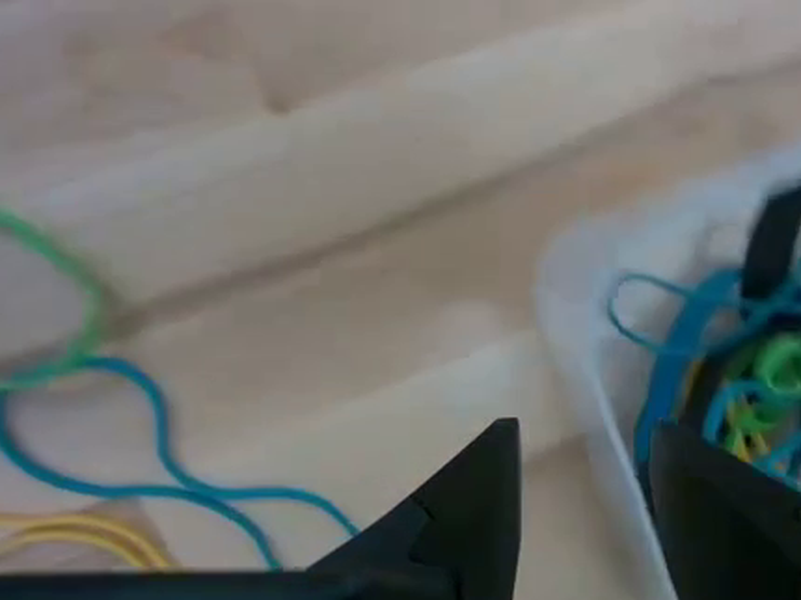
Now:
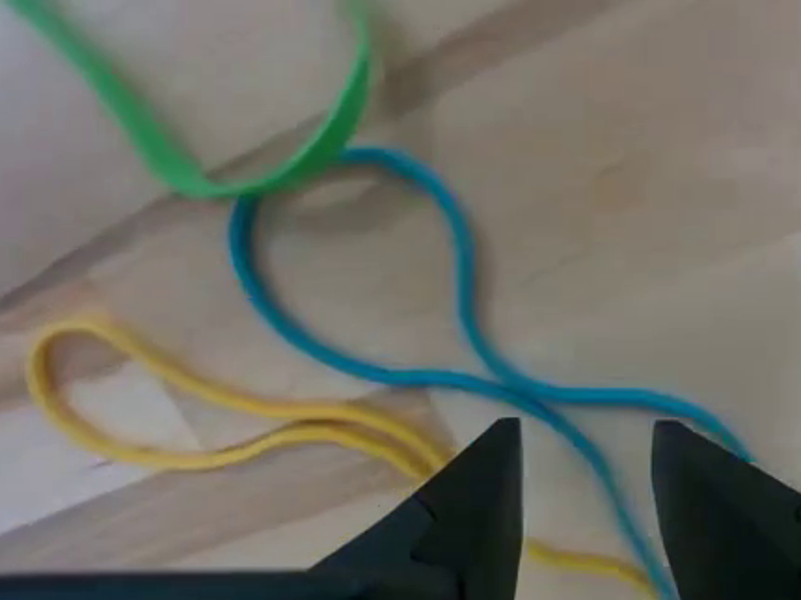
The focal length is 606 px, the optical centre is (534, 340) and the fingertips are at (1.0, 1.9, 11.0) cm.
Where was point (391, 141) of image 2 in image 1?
[115, 352]
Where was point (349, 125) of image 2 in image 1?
[86, 343]
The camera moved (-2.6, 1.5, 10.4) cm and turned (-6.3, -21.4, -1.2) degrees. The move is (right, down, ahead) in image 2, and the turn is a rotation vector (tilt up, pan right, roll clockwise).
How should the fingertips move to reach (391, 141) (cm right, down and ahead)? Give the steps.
In image 1: (115, 352)
Lens distortion: small
With the camera's turn undone = (115, 352) rotated by (6.3, 21.4, 1.2) degrees = (391, 283)
Parallax in y = 283 − 141 = 142 px
Pixels from centre = 283 − 340 = -57 px
Depth = (focal length × move down − pixels from centre × move ahead) / parallax = (606 × 1.5 − (-57) × 10.4) / 142 = (909 − (-592.8)) / 142 = 1501.8 / 142 = 10.6 cm
Right of the camera = (x − centre x) × depth / focal length = (391 − 534) × 10.6 / 606 = -2.5 cm
Down from the camera = (y − centre y) × depth / focal length = (141 − 340) × 10.6 / 606 = -3.5 cm
From the fingertips = (right, down, depth) − fingertips = (-2.5, -3.5, 10.6) − (1.0, 1.9, 11.0) = (-3.5, -5.4, -0.4) cm
If I closed now, would that point be between the fingertips? no
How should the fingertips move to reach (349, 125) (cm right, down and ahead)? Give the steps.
In image 1: (86, 343)
Lens distortion: small
With the camera's turn undone = (86, 343) rotated by (6.3, 21.4, 1.2) degrees = (370, 275)
Parallax in y = 275 − 125 = 150 px
Pixels from centre = 275 − 340 = -65 px
Depth = (focal length × move down − pixels from centre × move ahead) / parallax = (606 × 1.5 − (-65) × 10.4) / 150 = (909 − (-676)) / 150 = 1585 / 150 = 10.6 cm
Right of the camera = (x − centre x) × depth / focal length = (349 − 534) × 10.6 / 606 = -3.2 cm
Down from the camera = (y − centre y) × depth / focal length = (125 − 340) × 10.6 / 606 = -3.8 cm
From the fingertips = (right, down, depth) − fingertips = (-3.2, -3.8, 10.6) − (1.0, 1.9, 11.0) = (-4.2, -5.7, -0.4) cm
If I closed now, would that point be between the fingertips? no
